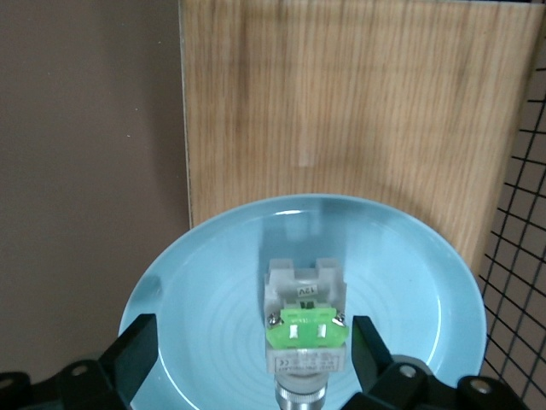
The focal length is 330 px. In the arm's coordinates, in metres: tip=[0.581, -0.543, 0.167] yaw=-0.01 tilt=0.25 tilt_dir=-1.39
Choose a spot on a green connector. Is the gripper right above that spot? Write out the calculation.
Green connector: pixel (306, 329)
Spot straight below the gripper: (255, 315)
Error right in the image ≈ 0.024 m
Error up in the image ≈ 0.013 m, ignoring height (the point only appears below the landing spot because of the viewpoint)
Image right, in the arm's axes = (cos(yaw), sin(yaw)) = (cos(-0.01), sin(-0.01)) = (1.000, -0.010)
Image up, in the arm's axes = (-sin(yaw), cos(yaw)) = (0.010, 1.000)
Move = error right · image right + error up · image up = 0.024 · (1.000, -0.010) + 0.013 · (0.010, 1.000) = (0.024, 0.013) m
Target = tip + move = (0.581, -0.543) + (0.024, 0.013) = (0.605, -0.530) m
Length of the move = √(0.024² + 0.013²) = 0.027 m
Lined up (within 0.02 m)? 0.027 ≥ 0.02, so no
